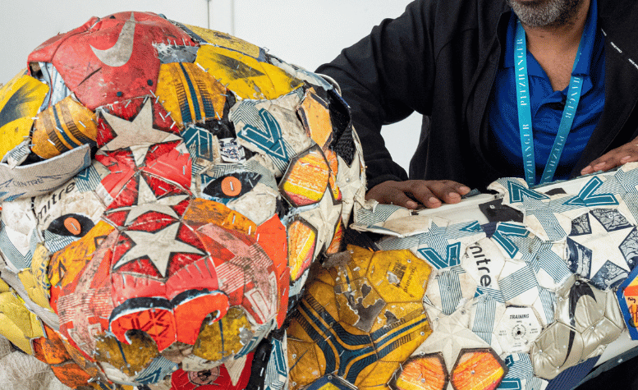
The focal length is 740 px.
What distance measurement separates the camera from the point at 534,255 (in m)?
0.76

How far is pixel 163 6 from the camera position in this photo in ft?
7.27

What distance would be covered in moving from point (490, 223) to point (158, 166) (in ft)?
1.20

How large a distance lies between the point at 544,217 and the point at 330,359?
10.7 inches

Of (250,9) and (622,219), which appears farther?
(250,9)

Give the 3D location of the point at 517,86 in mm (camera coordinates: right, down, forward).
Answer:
(343, -187, 1243)

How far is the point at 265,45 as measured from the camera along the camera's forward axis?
2.19m

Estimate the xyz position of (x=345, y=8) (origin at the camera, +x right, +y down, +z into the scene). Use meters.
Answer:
(0.08, -0.55, 2.16)

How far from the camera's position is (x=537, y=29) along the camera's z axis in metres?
1.27

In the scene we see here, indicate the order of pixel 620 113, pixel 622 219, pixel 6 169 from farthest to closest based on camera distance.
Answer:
pixel 620 113 > pixel 622 219 > pixel 6 169

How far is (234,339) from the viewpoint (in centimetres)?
55

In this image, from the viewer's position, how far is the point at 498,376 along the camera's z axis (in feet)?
2.46

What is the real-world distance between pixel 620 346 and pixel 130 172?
0.55 meters

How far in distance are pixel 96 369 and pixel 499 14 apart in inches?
38.3

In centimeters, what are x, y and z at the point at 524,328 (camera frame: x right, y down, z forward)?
(21, 14, 75)

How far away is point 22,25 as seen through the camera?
2235 mm

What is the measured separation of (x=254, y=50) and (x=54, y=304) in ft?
0.92

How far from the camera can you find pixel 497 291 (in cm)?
75

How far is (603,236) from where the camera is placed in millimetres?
762

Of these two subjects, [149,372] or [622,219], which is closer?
[149,372]

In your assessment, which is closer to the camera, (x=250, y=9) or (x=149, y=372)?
(x=149, y=372)

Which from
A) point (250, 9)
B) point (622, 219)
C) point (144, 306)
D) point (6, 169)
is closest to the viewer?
point (144, 306)

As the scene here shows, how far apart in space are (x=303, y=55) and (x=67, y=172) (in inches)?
64.6
